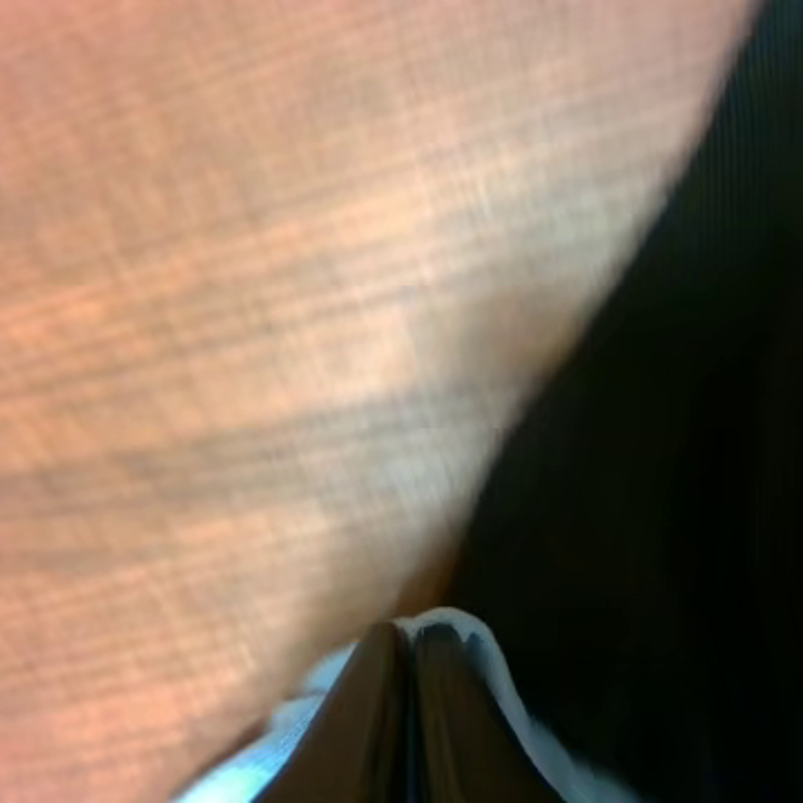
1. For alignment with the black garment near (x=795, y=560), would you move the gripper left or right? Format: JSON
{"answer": "right"}
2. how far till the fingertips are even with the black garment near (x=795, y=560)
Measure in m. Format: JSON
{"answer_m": 0.008}
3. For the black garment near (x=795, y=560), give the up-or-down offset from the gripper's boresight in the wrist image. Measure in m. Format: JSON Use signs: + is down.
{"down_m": -0.011}
